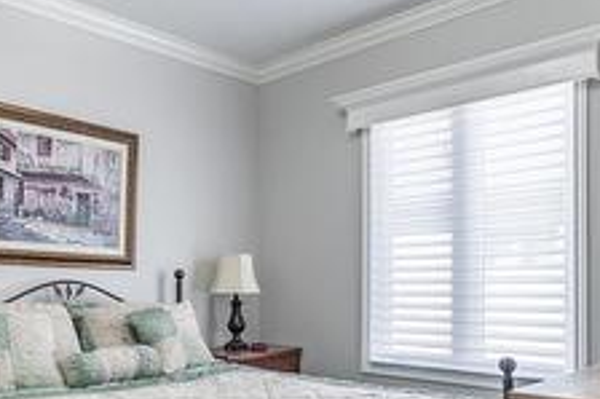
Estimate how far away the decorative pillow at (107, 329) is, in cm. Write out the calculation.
Edges: (70, 312), (130, 311)
Physical size ≈ 29.7 cm
Size in pixels = √((130 − 70)² + (312 − 311)²) = 60 px
Focal length ≈ 650 px
Depth = focal length × physical size ÷ size in pixels = 650 × 29.7 ÷ 60 = 321.8 cm
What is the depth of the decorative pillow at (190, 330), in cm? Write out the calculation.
Edges: (180, 302), (201, 365)
Physical size ≈ 35.6 cm
Size in pixels = √((201 − 180)² + (365 − 302)²) = 66 px
Depth = focal length × physical size ÷ size in pixels = 650 × 35.6 ÷ 66 = 350.6 cm
